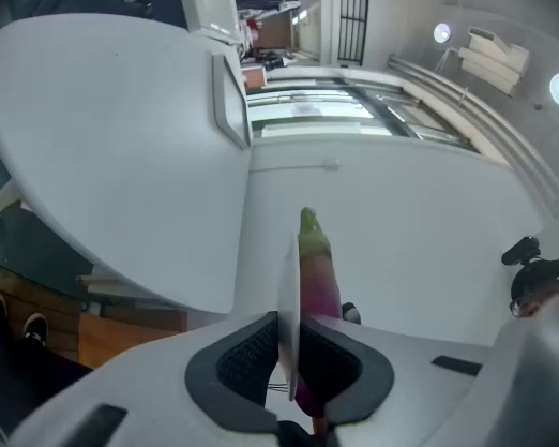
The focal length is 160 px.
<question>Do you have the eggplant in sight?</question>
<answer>Yes.</answer>
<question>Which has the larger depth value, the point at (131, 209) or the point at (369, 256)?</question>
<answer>The point at (369, 256).</answer>
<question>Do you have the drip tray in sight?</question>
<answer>No.</answer>
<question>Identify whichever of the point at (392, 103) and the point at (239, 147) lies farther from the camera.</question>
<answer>The point at (392, 103).</answer>
